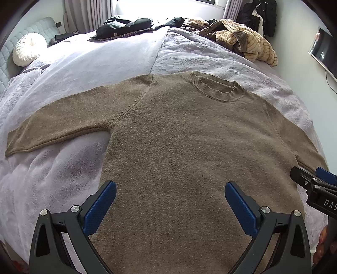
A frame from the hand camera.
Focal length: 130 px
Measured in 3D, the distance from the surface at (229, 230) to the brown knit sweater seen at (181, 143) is 160 mm.
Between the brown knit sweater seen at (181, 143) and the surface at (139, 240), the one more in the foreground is the surface at (139, 240).
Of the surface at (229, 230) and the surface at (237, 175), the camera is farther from the surface at (237, 175).
